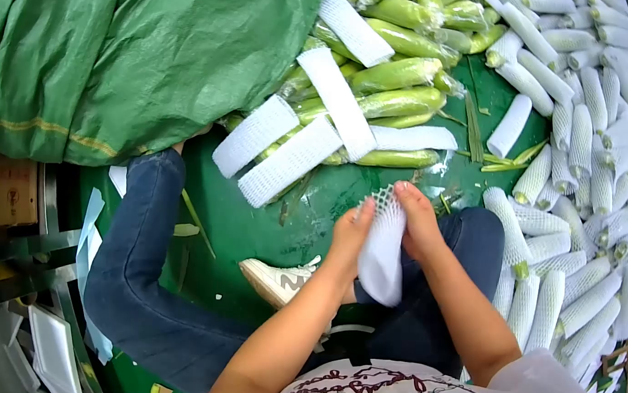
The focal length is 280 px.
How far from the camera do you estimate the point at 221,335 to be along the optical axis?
390 millimetres

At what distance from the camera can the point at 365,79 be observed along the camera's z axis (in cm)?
52.1

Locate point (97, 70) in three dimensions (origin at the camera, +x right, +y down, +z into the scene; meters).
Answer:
(-0.347, -0.216, 0.323)

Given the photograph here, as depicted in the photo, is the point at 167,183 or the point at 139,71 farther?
the point at 167,183

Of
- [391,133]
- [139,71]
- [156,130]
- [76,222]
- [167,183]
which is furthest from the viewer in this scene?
[76,222]

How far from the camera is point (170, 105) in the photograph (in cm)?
42.0

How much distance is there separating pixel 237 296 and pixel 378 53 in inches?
24.64

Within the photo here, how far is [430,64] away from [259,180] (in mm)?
406

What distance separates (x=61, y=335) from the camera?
48.6cm

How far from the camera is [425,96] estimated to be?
1.774 ft

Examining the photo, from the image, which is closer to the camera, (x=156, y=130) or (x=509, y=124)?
(x=156, y=130)

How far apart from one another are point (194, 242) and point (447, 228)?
594 mm

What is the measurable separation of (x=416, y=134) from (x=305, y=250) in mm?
370

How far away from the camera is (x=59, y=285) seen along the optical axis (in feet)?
1.782

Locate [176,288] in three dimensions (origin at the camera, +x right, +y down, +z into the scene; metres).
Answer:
(-0.368, 0.245, 0.663)

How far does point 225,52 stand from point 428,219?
0.438 metres

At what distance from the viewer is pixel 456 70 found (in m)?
0.647

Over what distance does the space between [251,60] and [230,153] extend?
0.193 metres

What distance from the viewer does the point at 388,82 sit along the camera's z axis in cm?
51.0

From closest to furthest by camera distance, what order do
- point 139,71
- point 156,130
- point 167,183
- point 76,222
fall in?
point 139,71 < point 156,130 < point 167,183 < point 76,222

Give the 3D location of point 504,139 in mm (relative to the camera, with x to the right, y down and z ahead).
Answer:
(491, -152, 592)

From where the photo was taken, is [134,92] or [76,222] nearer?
[134,92]

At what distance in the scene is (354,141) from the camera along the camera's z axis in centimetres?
50.2
